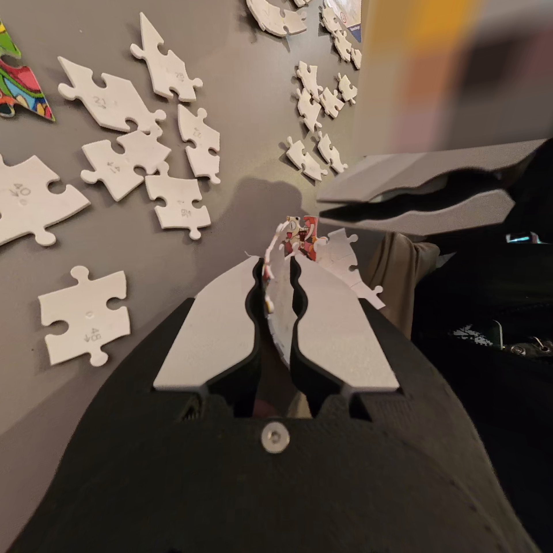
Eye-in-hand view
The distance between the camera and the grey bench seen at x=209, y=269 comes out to 13.2 cm.
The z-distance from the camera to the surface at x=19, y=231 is 8.5 cm.
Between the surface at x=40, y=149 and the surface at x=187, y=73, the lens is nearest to the surface at x=40, y=149.
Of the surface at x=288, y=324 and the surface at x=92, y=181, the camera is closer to the surface at x=92, y=181.
